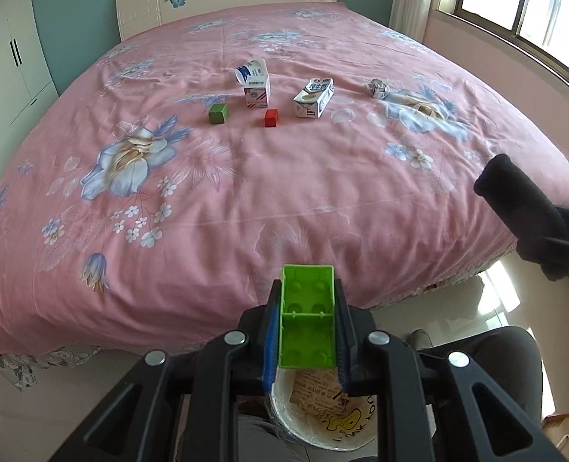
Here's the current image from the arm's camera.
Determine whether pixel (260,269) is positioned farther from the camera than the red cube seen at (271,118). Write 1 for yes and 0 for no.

0

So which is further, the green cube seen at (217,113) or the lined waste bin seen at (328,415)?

The lined waste bin is the farther one.

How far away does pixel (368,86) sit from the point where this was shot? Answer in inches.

It's roughly 18.8 inches from the lens.

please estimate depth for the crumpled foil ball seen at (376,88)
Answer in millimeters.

Somewhere near 467 millimeters.

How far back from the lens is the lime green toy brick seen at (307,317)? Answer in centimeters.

The depth is 9.5 centimeters.

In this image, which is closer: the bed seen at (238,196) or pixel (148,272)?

Closer: pixel (148,272)

